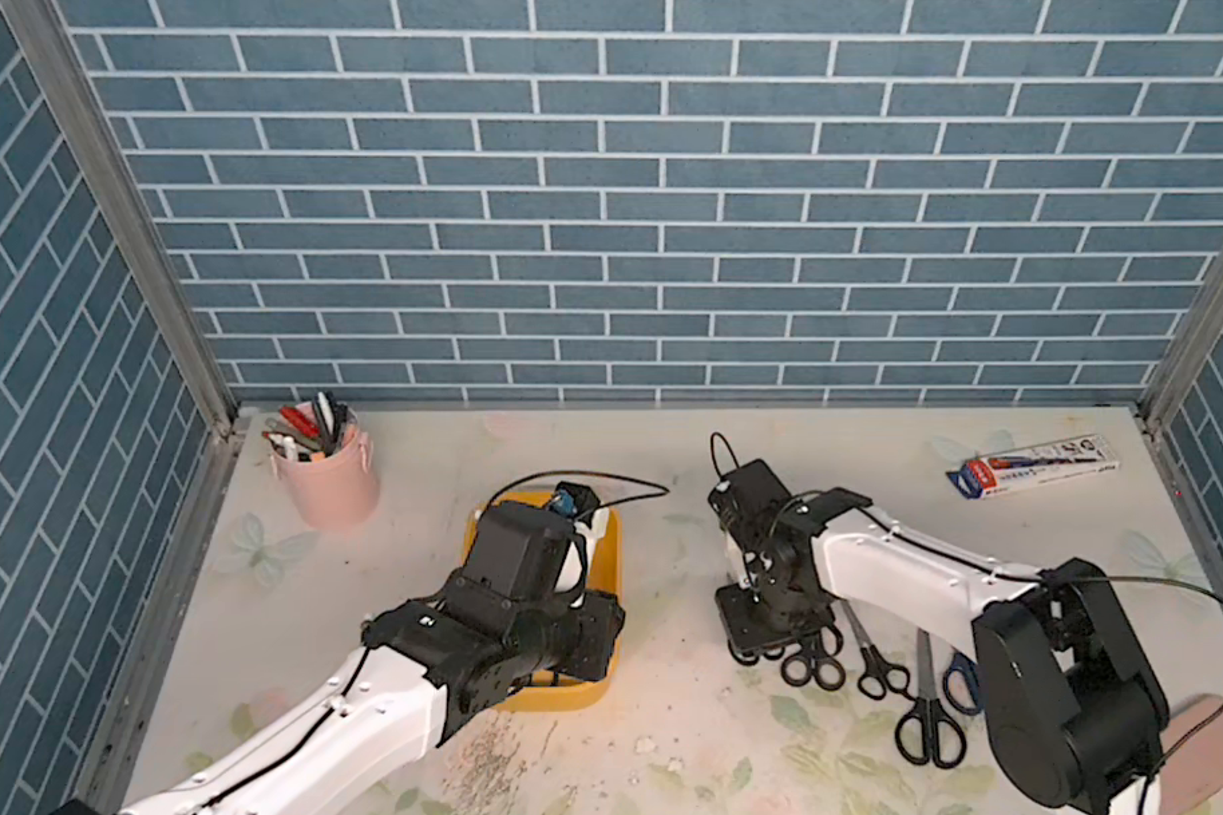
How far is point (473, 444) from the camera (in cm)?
120.2
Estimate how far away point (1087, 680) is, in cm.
60.6
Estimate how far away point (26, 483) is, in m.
0.883
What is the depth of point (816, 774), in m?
0.934
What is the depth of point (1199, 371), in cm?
120.1
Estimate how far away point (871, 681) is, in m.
0.995
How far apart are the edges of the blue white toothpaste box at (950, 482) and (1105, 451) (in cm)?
19.5
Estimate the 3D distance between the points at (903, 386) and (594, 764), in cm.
62.9
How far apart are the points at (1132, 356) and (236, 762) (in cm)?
112.9
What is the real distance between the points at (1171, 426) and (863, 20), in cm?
69.3
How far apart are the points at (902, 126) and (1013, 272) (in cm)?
24.1
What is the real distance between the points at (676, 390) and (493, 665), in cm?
69.3
